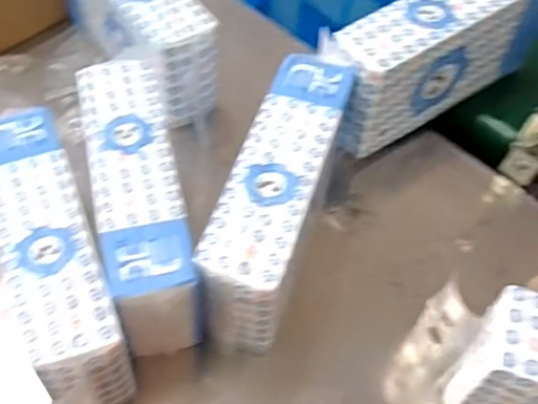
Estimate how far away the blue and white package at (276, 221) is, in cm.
73.2
